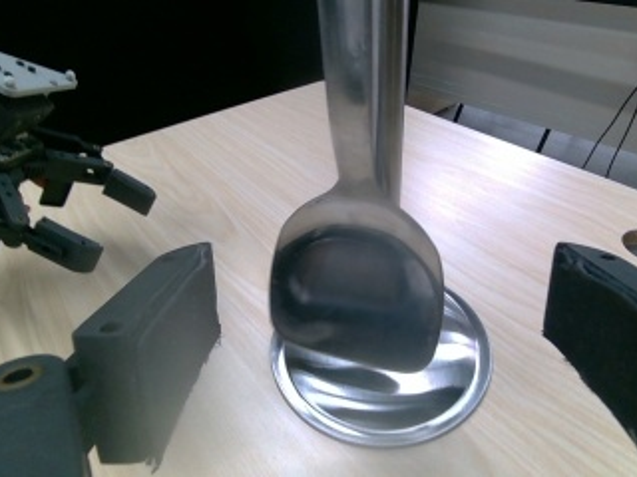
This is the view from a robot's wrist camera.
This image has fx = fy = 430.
Input: How far back from the lens is the spot at pixel (508, 130)? Use a full sentence.
Output: The camera sees the spot at pixel (508, 130) at a depth of 204.8cm.
Input: Along the viewing direction, how far away is the spot at pixel (526, 366)? Use a full sentence.
Output: From the viewpoint of this photo, the spot at pixel (526, 366) is 26.6cm away.
Input: what depth is the spot at pixel (444, 211) at
Use a full sentence.
Output: The depth of the spot at pixel (444, 211) is 40.7cm.
Input: Which is further into the scene, the spot at pixel (492, 318) or the spot at pixel (421, 144)? Use a full sentence.
Output: Of the spot at pixel (492, 318) and the spot at pixel (421, 144), the more remote from the camera is the spot at pixel (421, 144).
Input: What is the depth value of the spot at pixel (168, 211)? Use a full sentence.
Output: The spot at pixel (168, 211) appears at a camera distance of 44.2cm.
